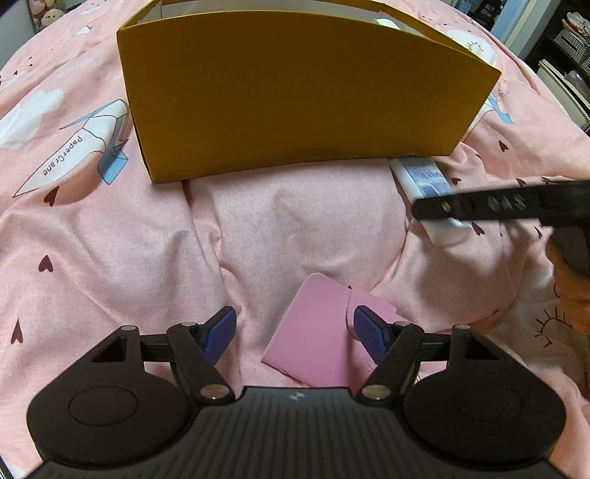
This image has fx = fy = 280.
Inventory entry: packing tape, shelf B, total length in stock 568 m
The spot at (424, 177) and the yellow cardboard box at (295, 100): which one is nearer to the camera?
The yellow cardboard box, it seems.
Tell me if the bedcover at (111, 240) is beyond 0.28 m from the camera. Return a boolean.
false
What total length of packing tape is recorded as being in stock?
568 m
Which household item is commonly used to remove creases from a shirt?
A clothes iron
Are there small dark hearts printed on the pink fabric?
Yes, small dark hearts are printed on the pink fabric.
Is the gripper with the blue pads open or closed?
It is open.
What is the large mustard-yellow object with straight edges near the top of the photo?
It is an open cardboard box.
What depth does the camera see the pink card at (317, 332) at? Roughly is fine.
That's 0.18 m.
